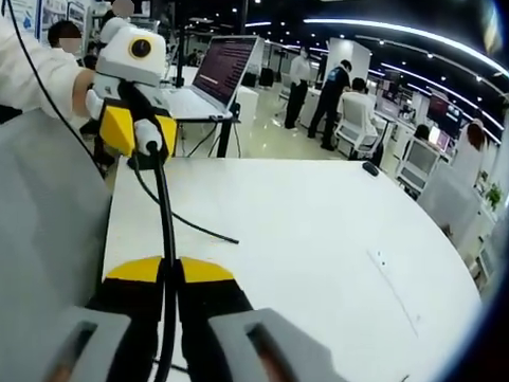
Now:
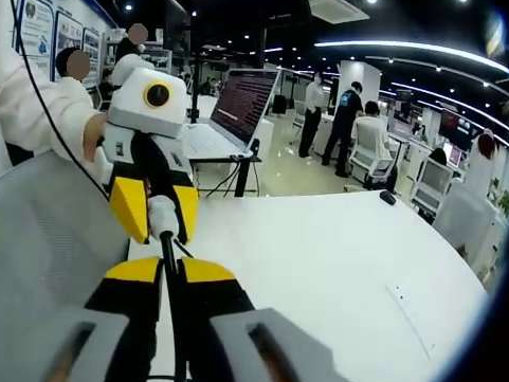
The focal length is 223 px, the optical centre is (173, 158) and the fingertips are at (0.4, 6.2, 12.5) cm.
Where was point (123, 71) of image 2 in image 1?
[109, 30]
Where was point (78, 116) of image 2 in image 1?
[67, 74]
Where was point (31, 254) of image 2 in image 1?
[17, 204]
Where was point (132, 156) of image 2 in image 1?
[119, 95]
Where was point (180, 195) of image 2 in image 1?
[162, 122]
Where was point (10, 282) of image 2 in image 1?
out of view
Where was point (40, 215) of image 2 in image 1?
[27, 168]
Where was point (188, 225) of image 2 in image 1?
[170, 145]
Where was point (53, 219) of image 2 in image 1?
[39, 172]
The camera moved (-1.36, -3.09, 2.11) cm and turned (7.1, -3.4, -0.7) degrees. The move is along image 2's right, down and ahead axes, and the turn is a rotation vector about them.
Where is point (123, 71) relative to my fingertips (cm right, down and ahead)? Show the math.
Match in image 1: (109, 30)
Lens distortion: too large to triangulate
Depth by eye: about 22.0 cm
Right of the camera: about -5.4 cm
Down from the camera: about -9.3 cm
From the fingertips = (right, down, depth) - fingertips = (-5.4, -9.3, 22.0) - (0.4, 6.2, 12.5) = (-5.8, -15.5, 9.5) cm
Between the fingers? no
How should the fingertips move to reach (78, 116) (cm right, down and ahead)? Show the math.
Match in image 1: (67, 74)
Lens distortion: too large to triangulate
Depth by eye: about 29.0 cm
Right of the camera: about -13.4 cm
Down from the camera: about -5.9 cm
From the fingertips = (right, down, depth) - fingertips = (-13.4, -5.9, 29.0) - (0.4, 6.2, 12.5) = (-13.8, -12.1, 16.5) cm
Between the fingers? no
